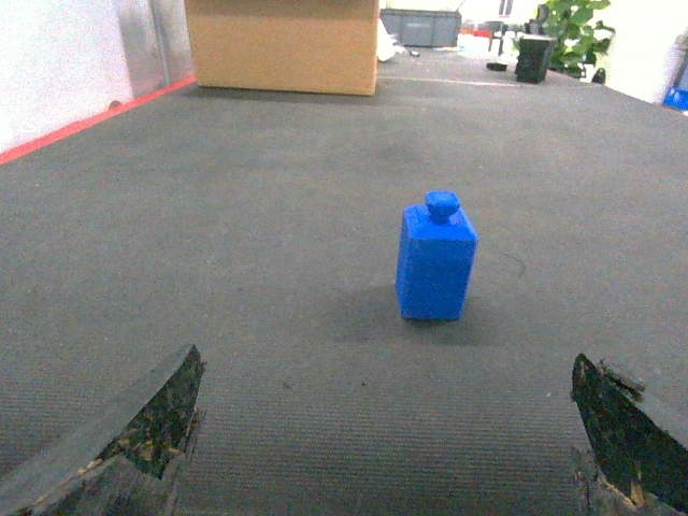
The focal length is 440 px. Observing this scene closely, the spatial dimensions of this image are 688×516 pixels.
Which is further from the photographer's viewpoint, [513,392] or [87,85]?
[87,85]

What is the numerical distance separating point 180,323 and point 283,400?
4.20 inches

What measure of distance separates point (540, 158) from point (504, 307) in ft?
1.494

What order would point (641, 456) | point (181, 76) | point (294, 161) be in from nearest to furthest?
point (641, 456)
point (294, 161)
point (181, 76)

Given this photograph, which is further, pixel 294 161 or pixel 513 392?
pixel 294 161

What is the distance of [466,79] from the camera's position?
153.0 cm

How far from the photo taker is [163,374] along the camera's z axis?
86 mm

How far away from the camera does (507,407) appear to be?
0.259m

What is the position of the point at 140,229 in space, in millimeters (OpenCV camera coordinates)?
(-213, -39, 432)

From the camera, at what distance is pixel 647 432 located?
0.075 m

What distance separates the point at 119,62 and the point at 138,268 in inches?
30.72

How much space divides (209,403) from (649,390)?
268mm

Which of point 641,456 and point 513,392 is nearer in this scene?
point 641,456

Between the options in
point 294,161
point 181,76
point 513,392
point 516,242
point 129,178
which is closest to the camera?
point 513,392

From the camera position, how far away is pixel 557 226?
47.3cm

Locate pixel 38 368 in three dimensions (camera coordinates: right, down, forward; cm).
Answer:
(-19.9, 6.3, 27.3)

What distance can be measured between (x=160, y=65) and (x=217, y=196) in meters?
0.842

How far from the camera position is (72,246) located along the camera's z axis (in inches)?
15.75

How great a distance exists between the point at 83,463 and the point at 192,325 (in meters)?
0.258

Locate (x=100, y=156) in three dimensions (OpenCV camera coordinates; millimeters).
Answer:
(-366, -162, 625)

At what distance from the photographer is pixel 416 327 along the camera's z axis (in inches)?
12.41

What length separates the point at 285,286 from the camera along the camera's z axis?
1.165 ft

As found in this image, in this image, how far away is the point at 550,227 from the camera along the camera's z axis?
0.470 metres
